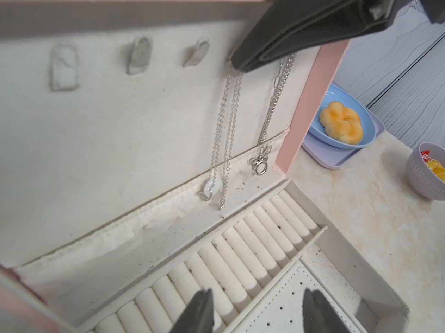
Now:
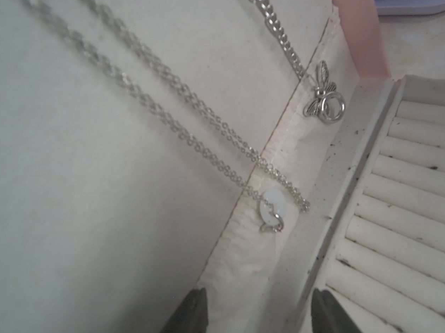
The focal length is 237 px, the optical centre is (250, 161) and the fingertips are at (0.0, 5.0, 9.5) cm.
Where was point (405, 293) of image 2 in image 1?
[235, 273]
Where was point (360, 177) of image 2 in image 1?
[246, 208]
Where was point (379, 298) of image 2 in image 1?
[223, 270]
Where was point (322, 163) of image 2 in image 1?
[232, 192]
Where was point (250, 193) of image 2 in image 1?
[211, 172]
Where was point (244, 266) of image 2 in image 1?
[177, 210]
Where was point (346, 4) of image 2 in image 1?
[293, 130]
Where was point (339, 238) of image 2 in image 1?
[217, 233]
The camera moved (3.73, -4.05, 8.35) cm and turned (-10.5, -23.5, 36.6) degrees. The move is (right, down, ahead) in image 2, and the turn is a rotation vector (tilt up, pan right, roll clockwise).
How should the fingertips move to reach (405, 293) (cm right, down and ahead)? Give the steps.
Match in image 1: (235, 273)
Lens distortion: small
Corrected for the turn = (235, 273) rotated by (10.5, 23.5, -36.6) degrees = (389, 190)
Parallax in y = 190 − 293 = -103 px
Pixels from centre = 190 − 161 = 29 px
Depth = (focal length × move down − pixels from centre × move ahead) / parallax = (237 × (-4.05) − 29 × 8.35) / (-103) = (-959.85 − 242.15) / (-103) = -1202 / (-103) = 11.7 cm
Right of the camera ≈ 7.7 cm
Down from the camera ≈ 6.1 cm
Offset = (right, down, depth) − fingertips = (7.7, 6.1, 11.7) − (0.0, 5.0, 9.5) = (7.7, 1.1, 2.2) cm
Between the fingers? no
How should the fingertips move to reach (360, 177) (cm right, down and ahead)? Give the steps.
Match in image 1: (246, 208)
Lens distortion: small
Corrected for the turn = (246, 208) rotated by (10.5, 23.5, -36.6) degrees = (359, 129)
Parallax in y = 129 − 177 = -48 px
Pixels from centre = 129 − 161 = -32 px
Depth = (focal length × move down − pixels from centre × move ahead) / parallax = (237 × (-4.05) − (-32) × 8.35) / (-48) = (-959.85 − (-267.2)) / (-48) = -692.65 / (-48) = 14.4 cm
Right of the camera = (x − centre x) × depth / focal length = (360 − 250) × 14.4 / 237 = 6.7 cm
Down from the camera = (y − centre y) × depth / focal length = (177 − 161) × 14.4 / 237 = 1.0 cm
Offset = (right, down, depth) − fingertips = (6.7, 1.0, 14.4) − (0.0, 5.0, 9.5) = (6.7, -4.0, 4.9) cm
Between the fingers? no
